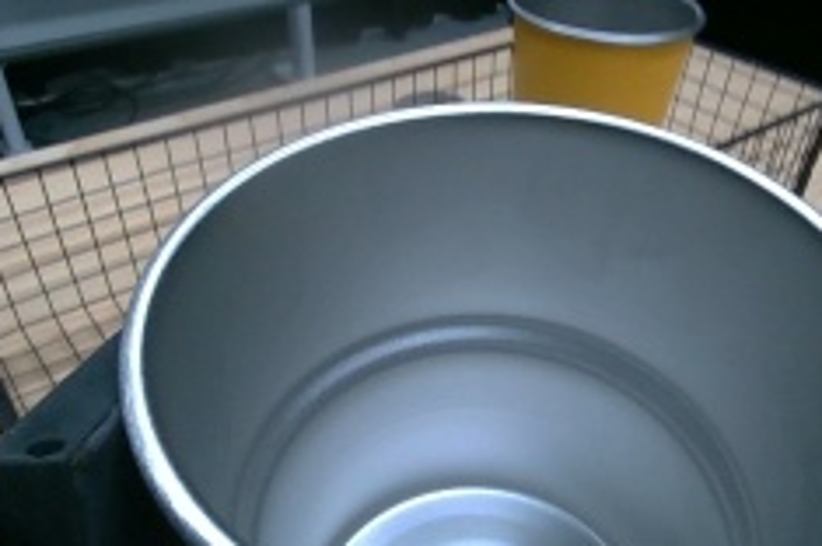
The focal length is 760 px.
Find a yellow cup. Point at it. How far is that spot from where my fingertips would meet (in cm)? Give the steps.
Where the fingertips would meet: at (488, 359), depth ≈ 11.4 cm
Yellow cup: at (568, 61), depth ≈ 31.1 cm
Ahead = object depth − fingertip depth = 31.1 − 11.4 = 19.7 cm
Right of the fingertips ≈ 5.0 cm
Down from the fingertips ≈ -10.9 cm
Distance = √(ahead² + right² + down²) = √(19.7² + 5.0² + (-10.9)²) = 23.1 cm
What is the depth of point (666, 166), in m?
0.088
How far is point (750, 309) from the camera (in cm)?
8.8
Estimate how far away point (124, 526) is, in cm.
7.2
